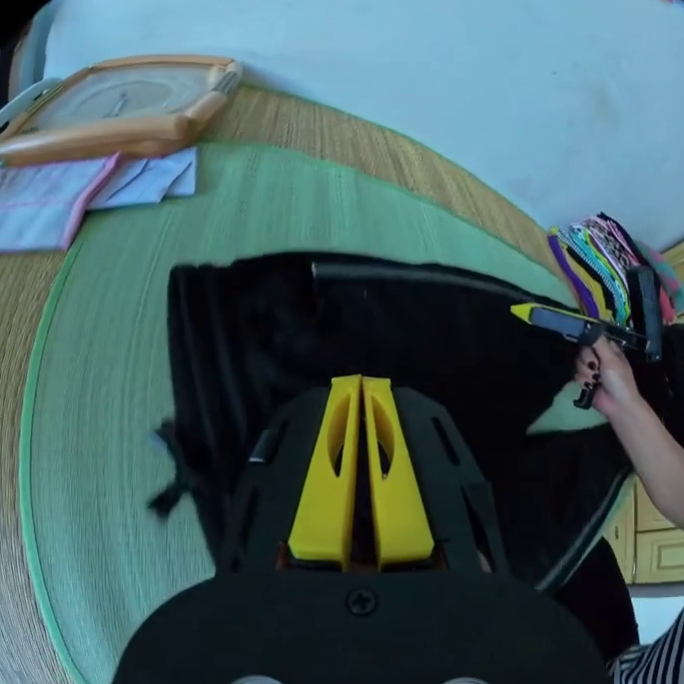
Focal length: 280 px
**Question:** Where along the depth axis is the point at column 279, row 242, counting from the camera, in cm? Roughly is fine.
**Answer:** ~32 cm.

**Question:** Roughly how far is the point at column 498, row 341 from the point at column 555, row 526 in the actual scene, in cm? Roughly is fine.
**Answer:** ~33 cm.

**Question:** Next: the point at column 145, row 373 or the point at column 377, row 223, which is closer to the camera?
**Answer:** The point at column 145, row 373.

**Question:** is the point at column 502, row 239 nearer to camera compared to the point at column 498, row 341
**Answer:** Nope.

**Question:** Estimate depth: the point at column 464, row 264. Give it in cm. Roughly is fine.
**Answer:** ~48 cm.

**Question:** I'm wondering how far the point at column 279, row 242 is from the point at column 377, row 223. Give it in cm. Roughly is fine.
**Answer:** ~17 cm.

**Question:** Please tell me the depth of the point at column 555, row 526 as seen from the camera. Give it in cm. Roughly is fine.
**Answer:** ~30 cm.

